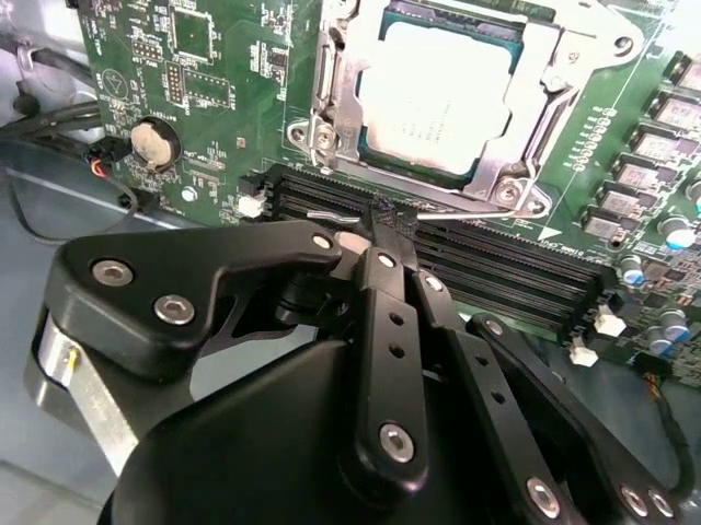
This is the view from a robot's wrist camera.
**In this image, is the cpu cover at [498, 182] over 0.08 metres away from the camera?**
yes

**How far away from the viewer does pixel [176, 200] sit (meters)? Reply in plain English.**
Pixel [176, 200] sits about 0.214 metres away.

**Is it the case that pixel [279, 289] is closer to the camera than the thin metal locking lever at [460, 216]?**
yes

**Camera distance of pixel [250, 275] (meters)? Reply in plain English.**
0.093 metres or so.

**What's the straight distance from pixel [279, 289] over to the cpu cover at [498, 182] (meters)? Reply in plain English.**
~0.089 metres

